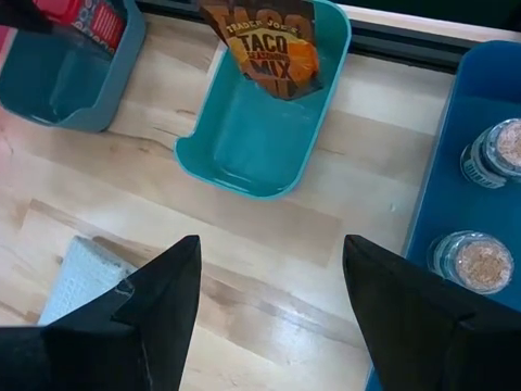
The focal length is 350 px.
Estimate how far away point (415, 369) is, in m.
0.071
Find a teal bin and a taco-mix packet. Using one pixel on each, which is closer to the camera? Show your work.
Teal bin: pixel (61, 85), depth ~ 38.6 cm
Taco-mix packet: pixel (264, 27), depth ~ 22.9 cm
Compare the depths: 22.9 < 38.6
Closer to the camera: taco-mix packet
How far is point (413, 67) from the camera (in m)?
0.294
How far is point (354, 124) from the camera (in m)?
0.301
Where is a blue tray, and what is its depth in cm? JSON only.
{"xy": [520, 80], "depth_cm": 24.4}
